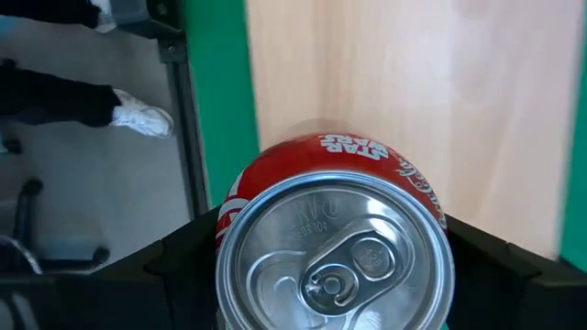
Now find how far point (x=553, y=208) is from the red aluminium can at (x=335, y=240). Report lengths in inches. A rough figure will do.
~8 inches
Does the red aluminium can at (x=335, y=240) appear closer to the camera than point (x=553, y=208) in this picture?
yes
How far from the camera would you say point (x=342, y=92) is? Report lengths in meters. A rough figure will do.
~0.19 meters
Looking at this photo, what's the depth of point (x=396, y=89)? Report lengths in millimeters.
~187 millimeters
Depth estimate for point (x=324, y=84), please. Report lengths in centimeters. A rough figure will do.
~20 centimeters
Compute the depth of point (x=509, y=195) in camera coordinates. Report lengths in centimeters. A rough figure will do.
~19 centimeters
